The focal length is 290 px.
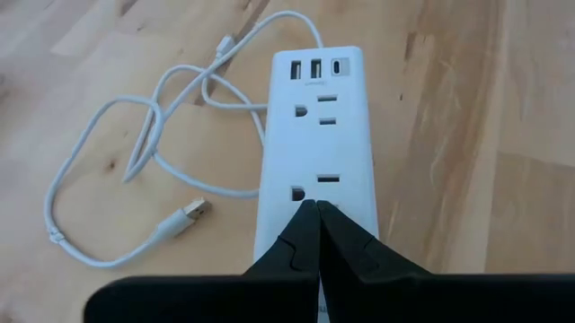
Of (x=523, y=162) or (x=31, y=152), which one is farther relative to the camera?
(x=31, y=152)

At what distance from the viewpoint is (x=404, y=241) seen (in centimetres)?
13.5

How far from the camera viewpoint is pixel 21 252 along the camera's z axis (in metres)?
0.163

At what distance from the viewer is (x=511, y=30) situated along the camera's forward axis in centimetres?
18.4

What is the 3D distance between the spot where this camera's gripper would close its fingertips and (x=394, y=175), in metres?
0.062

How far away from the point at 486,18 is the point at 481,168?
115 mm

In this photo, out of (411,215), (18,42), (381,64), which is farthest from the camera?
(18,42)

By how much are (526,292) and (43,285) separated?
8.08 inches

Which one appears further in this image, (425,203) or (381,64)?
(381,64)

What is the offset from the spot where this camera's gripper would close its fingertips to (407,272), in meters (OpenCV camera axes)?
(0.013, 0.003, -0.052)

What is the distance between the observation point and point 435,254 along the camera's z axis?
0.431 feet

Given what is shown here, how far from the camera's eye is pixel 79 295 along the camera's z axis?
149mm

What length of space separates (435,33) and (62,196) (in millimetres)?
264

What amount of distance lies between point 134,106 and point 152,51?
0.053 metres

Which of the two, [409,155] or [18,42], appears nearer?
[409,155]

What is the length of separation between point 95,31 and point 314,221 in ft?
0.915

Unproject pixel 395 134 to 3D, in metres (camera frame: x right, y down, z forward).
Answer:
(0.059, -0.017, 0.161)

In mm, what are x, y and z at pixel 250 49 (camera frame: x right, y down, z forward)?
(-29, -84, 214)

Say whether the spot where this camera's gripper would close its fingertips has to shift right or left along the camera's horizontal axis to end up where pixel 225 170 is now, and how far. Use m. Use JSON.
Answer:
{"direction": "left", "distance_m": 0.049}

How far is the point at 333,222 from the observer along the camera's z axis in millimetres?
84

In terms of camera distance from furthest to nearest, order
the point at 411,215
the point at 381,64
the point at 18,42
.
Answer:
the point at 18,42
the point at 381,64
the point at 411,215

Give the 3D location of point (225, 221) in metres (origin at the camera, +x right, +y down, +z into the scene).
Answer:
(-0.036, 0.032, 0.160)

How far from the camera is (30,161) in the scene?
192mm

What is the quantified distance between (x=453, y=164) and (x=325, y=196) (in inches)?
3.21

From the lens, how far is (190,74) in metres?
0.213

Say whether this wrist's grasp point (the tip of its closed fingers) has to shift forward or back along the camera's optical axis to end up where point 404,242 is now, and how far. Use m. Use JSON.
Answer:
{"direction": "forward", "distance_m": 0.025}

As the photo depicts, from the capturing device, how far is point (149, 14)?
25.3cm
